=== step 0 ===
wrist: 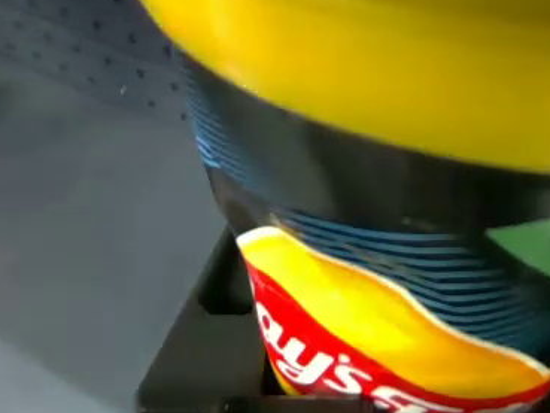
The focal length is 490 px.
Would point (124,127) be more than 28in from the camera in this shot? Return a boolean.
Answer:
false
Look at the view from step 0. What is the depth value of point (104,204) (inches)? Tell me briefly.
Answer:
Around 11.6in.
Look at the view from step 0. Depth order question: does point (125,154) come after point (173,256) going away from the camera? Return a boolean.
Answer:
true
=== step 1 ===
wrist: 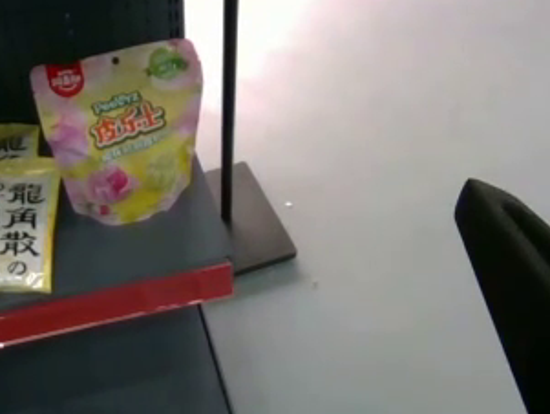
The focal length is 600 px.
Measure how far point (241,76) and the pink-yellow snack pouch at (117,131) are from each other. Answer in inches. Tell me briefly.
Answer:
Just about 42.0in.
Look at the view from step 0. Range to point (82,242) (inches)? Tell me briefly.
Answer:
Maybe 11.0in.
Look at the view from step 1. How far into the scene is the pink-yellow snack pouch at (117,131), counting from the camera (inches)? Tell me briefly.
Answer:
The depth is 24.3in.
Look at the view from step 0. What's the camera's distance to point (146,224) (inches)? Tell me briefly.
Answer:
Roughly 11.2in.
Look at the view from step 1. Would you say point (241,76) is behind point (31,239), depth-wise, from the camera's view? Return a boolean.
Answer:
true
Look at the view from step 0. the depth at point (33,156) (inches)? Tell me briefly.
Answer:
Somewhere near 12.5in.
